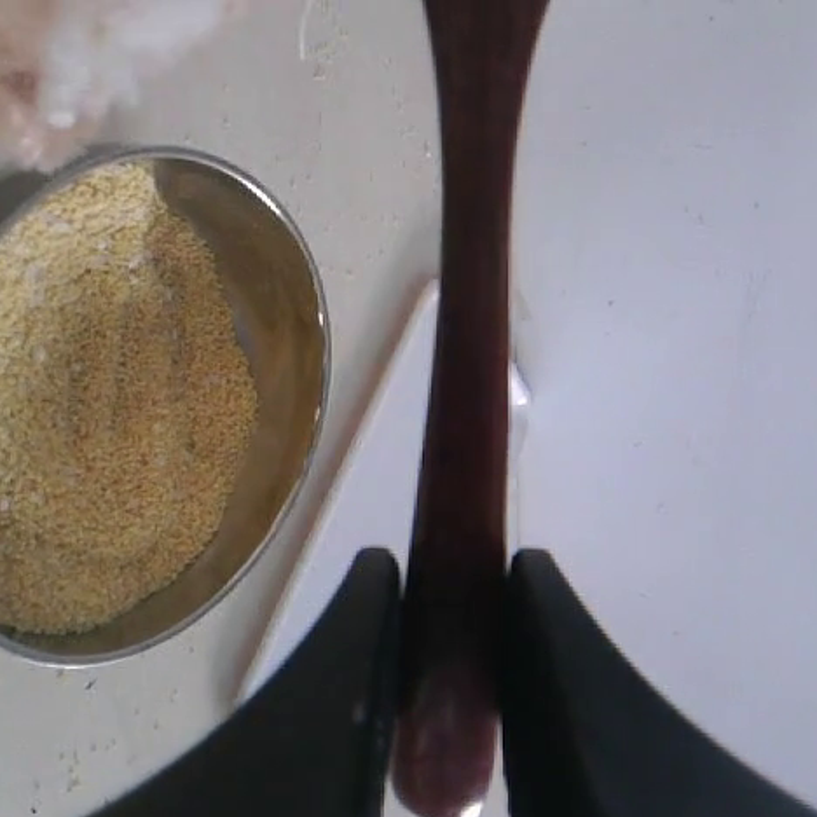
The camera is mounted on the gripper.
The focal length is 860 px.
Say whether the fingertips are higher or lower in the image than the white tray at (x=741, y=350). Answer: The fingertips are lower in the image.
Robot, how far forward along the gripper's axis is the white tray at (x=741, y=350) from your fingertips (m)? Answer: It's 0.367m.
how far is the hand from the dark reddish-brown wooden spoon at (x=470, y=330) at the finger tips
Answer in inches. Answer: The fingertips are 1.6in from the dark reddish-brown wooden spoon at (x=470, y=330).
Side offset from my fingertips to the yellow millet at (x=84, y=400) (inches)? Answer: That's 4.1in to the left.
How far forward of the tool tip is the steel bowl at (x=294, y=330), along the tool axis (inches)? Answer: It's 6.7in.
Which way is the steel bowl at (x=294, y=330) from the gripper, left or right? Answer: Left.
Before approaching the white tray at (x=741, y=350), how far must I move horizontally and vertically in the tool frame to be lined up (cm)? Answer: To line the gripper up with the white tray at (x=741, y=350) in its own frame, it should move 16.7cm to the right and 8.4cm down.
